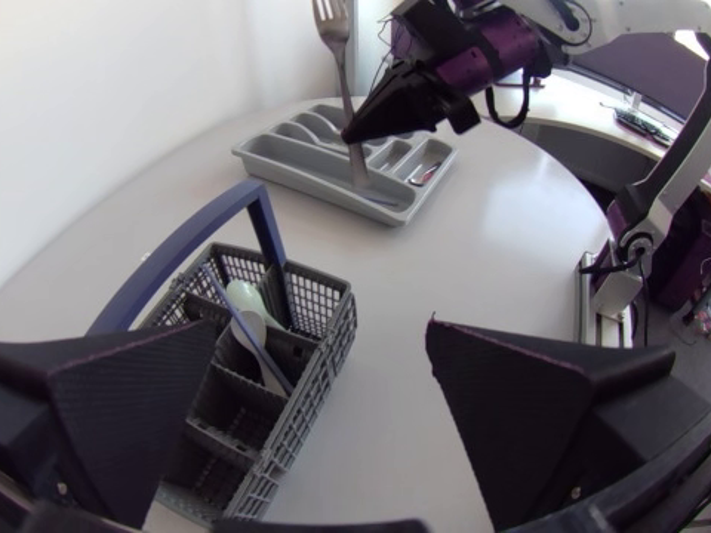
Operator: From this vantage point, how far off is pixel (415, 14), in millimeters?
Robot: 202 mm
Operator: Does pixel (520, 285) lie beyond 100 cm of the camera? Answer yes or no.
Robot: no
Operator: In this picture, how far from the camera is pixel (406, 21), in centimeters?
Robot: 20.8 cm
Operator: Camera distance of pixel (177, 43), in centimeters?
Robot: 57.8 cm
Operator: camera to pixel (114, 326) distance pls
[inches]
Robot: 5.0 in
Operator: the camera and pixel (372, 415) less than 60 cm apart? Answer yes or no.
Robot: yes
